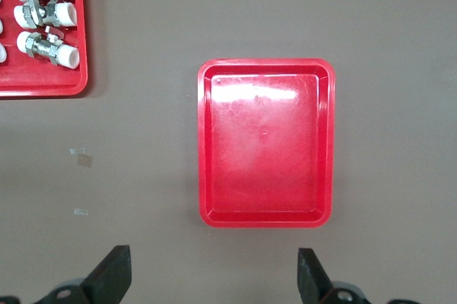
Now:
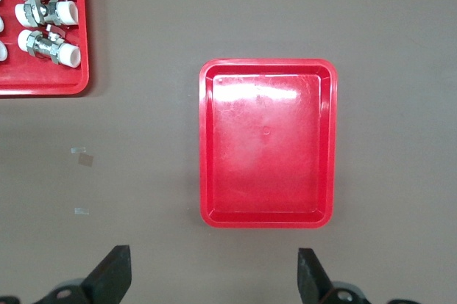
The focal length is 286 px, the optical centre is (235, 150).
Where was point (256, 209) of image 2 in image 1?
[255, 209]
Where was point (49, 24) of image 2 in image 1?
[48, 26]
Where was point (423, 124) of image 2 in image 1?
[421, 123]
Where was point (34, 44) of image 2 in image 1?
[33, 45]
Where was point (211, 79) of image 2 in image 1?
[209, 79]
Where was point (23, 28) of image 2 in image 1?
[22, 29]
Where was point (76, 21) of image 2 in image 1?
[74, 23]
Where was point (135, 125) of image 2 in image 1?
[134, 125]
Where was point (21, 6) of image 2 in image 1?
[20, 8]
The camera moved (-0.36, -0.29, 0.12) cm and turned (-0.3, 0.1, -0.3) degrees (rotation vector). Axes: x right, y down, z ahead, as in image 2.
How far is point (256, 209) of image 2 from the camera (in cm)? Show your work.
Match in image 1: (255, 209)
Lens distortion: small
With the camera's turn undone = (255, 209) rotated by (0.3, -0.1, 0.3) degrees = (254, 208)
Parallax in x = 254 - 256 = -2 px, too small to triangulate
Depth ≈ 59.4 cm
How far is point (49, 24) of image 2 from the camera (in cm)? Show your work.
Match in image 1: (48, 26)
Lens distortion: small
With the camera's turn undone = (48, 26) rotated by (0.3, -0.1, 0.3) degrees = (48, 23)
Parallax in x = 48 - 49 = -1 px, too small to triangulate
Depth ≈ 53.1 cm
